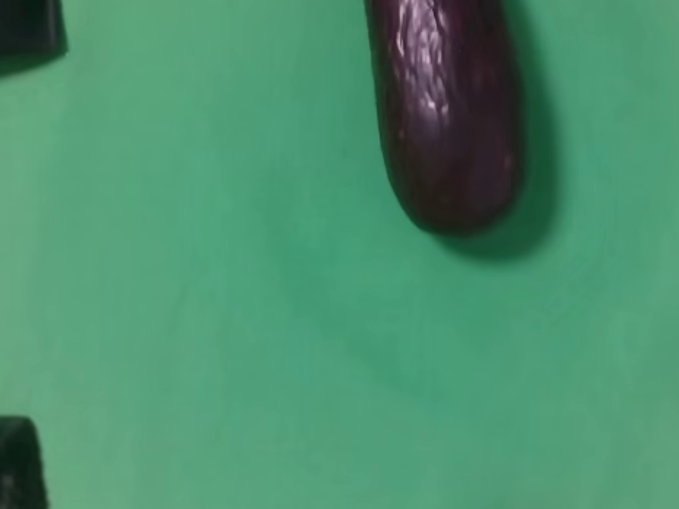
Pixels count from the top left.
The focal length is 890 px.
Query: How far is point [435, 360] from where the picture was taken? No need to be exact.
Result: 0.29 m.
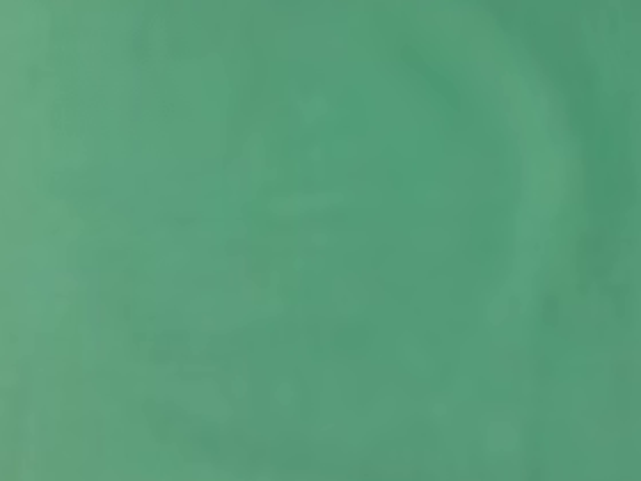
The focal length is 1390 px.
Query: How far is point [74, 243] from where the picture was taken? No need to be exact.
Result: 0.45 m.
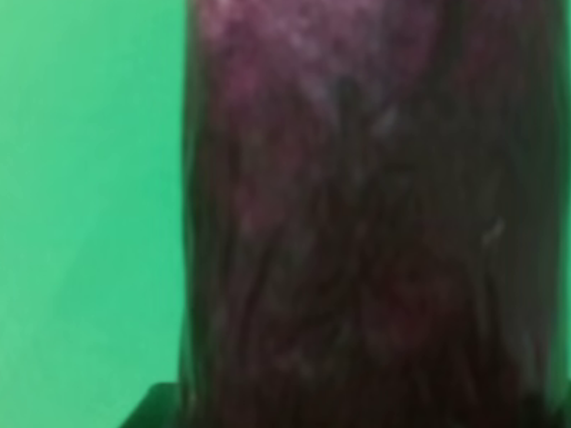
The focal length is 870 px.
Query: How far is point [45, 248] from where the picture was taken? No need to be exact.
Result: 0.29 m.
